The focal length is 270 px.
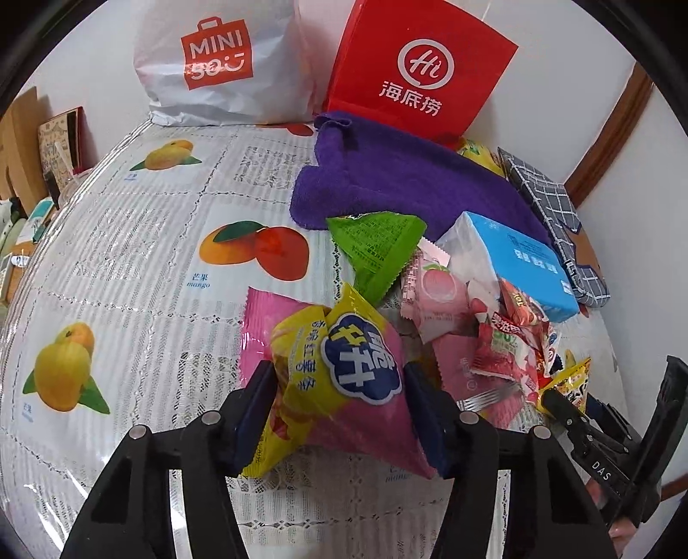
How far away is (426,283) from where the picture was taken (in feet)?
0.50

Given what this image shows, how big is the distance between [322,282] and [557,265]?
252 millimetres

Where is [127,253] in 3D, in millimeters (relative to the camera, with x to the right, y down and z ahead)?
(-160, -34, 151)

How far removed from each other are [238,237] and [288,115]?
24.3cm

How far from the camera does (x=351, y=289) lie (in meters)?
0.14

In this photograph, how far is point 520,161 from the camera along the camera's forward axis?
42.1 cm

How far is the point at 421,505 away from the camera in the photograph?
0.12 metres

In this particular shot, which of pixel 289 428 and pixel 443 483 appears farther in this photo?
pixel 443 483

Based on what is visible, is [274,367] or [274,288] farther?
[274,288]

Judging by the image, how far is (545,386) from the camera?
16.7cm

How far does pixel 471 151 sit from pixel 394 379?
0.46 meters

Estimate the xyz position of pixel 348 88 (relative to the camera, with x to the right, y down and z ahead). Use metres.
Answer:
(0.012, -0.296, 0.287)

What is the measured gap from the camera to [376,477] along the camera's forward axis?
12.3cm

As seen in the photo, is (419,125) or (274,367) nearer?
(274,367)

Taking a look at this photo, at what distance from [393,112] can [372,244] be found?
29.4cm

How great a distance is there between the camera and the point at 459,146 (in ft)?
1.25

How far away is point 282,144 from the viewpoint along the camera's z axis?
0.28m
